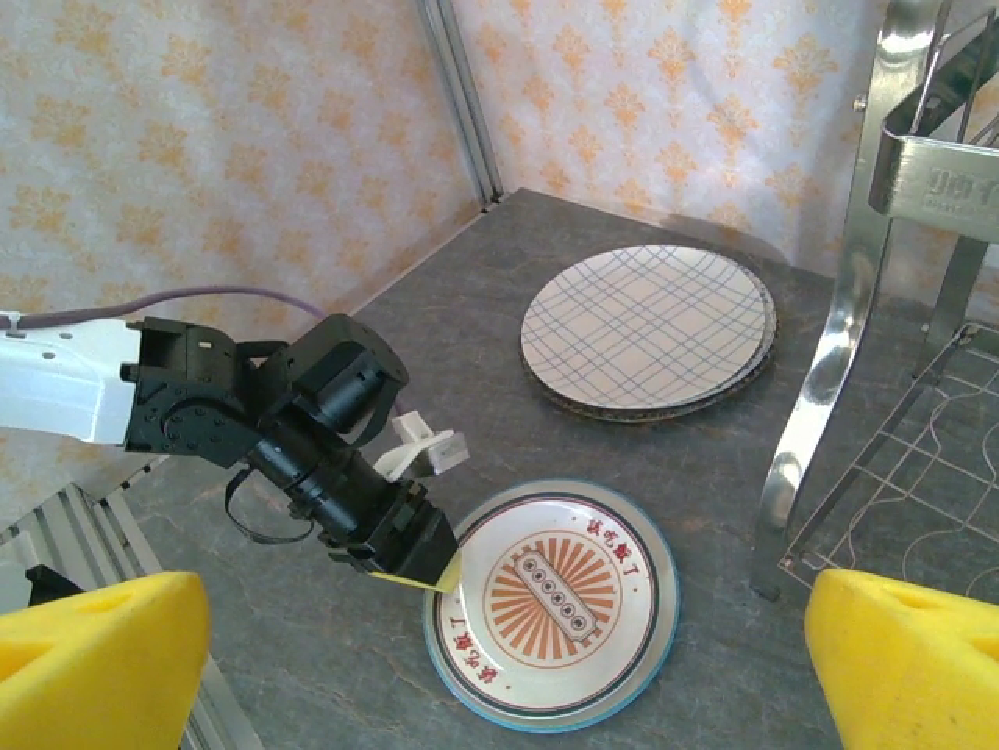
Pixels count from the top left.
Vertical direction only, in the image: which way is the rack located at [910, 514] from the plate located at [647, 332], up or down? Down
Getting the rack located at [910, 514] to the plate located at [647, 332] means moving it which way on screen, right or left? Left
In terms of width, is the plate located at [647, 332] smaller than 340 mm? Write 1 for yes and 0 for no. 1
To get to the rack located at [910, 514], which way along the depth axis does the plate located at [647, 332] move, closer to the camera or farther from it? Closer
